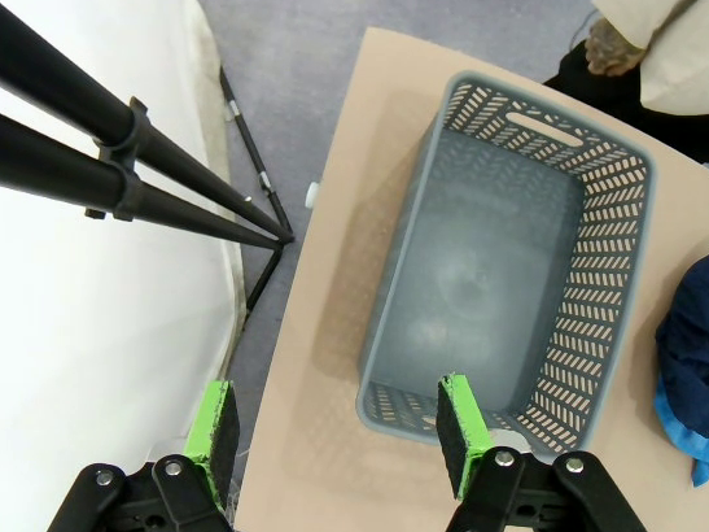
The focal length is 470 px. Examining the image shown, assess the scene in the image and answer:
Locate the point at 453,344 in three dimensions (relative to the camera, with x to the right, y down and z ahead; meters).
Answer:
(0.105, 0.083, 0.488)

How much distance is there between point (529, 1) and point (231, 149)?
3.793 feet

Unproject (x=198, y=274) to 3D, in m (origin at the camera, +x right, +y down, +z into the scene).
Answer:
(-0.348, 0.019, 1.013)

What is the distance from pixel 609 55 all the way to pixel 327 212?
21.70 inches

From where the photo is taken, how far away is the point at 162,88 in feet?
3.253

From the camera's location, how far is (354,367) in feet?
1.589

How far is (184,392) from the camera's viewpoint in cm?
106.2

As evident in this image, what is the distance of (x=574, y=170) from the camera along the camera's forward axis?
47.9 cm

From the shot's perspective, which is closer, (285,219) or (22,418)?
(22,418)

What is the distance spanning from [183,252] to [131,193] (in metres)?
0.731

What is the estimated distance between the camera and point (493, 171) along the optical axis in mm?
490

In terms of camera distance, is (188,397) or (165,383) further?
(188,397)

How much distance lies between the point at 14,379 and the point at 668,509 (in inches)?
34.62

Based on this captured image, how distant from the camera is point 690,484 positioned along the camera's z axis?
524 mm

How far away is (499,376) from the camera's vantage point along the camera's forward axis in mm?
492

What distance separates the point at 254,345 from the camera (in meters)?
1.355

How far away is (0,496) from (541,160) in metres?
0.731

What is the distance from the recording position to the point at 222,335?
1203 millimetres

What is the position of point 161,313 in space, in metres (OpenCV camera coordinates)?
(-0.341, 0.083, 0.779)

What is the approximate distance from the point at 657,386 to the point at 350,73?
121.9 cm

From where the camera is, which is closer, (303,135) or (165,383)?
(165,383)

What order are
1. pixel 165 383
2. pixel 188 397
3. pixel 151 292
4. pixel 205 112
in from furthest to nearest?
pixel 205 112 → pixel 188 397 → pixel 165 383 → pixel 151 292

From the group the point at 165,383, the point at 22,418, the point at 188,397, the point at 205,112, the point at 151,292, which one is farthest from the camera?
the point at 205,112
